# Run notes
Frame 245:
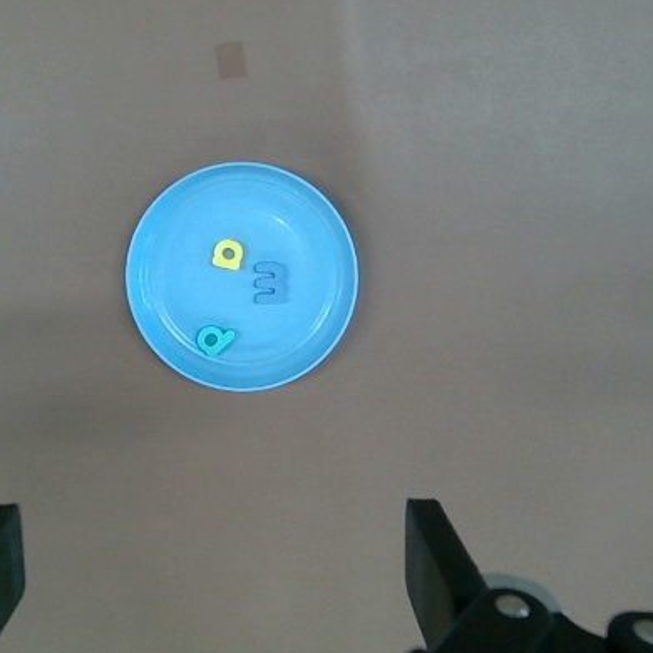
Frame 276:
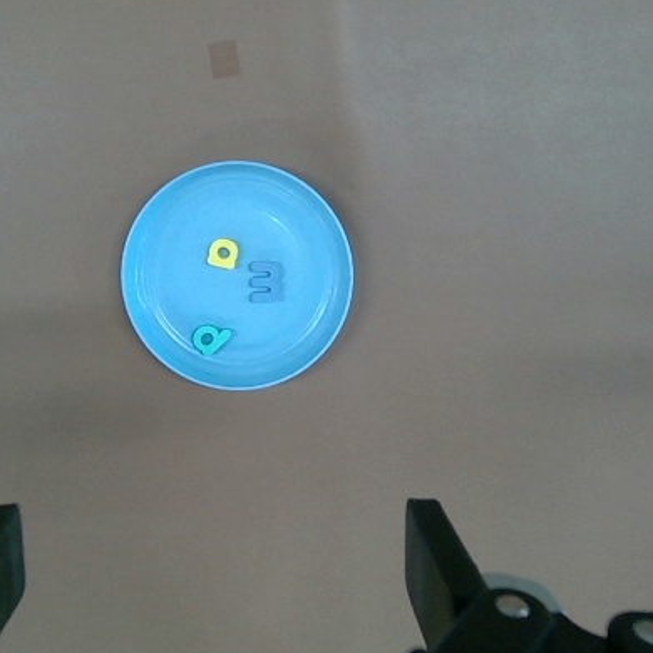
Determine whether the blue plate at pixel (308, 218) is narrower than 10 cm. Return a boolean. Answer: false
